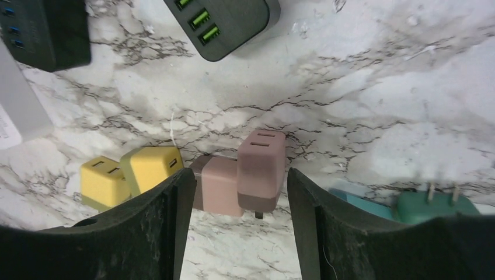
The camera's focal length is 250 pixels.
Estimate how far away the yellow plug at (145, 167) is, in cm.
21.2
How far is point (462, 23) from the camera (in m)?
0.13
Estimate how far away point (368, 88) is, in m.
0.16
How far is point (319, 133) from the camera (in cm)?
18.0
